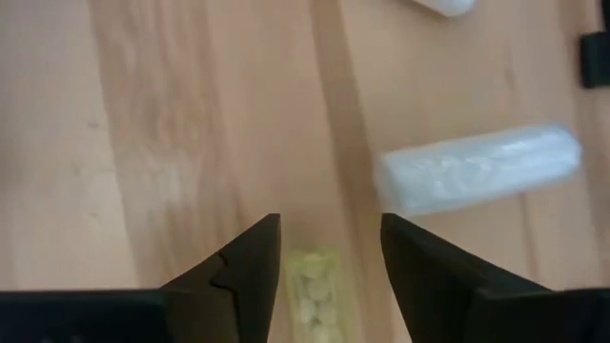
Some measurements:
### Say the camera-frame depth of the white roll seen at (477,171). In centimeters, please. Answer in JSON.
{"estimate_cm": 12.4}

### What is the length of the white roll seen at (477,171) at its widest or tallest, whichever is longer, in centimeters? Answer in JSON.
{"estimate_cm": 8.9}

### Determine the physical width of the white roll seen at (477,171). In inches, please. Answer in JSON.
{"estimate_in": 1.1}

